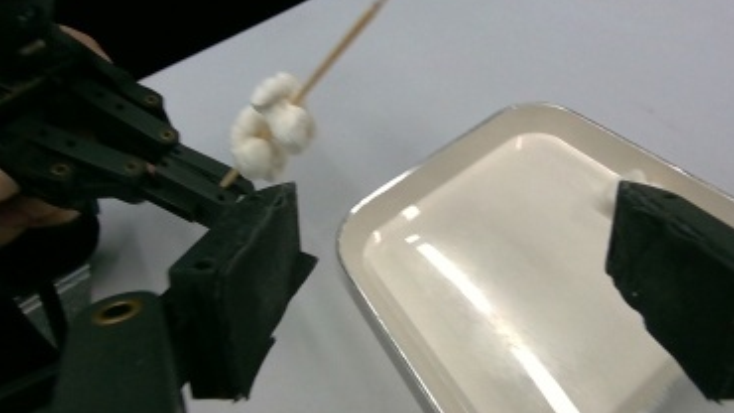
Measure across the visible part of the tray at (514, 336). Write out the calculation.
Physical size ≈ 14.9 cm
Edge pixels: (409, 170), (680, 378)
Apparent size = √((680 − 409)² + (378 − 170)²) = 342 px
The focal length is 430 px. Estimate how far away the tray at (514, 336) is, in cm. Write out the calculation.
Distance from the camera = focal length × physical size ÷ apparent size = 430 × 14.9 ÷ 342 = 18.7 cm
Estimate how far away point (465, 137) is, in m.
0.244
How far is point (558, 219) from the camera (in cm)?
21.3
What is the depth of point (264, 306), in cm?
7.7
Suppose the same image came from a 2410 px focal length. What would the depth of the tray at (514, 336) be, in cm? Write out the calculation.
Distance from the camera = focal length × physical size ÷ apparent size = 2410 × 14.9 ÷ 342 = 105.0 cm
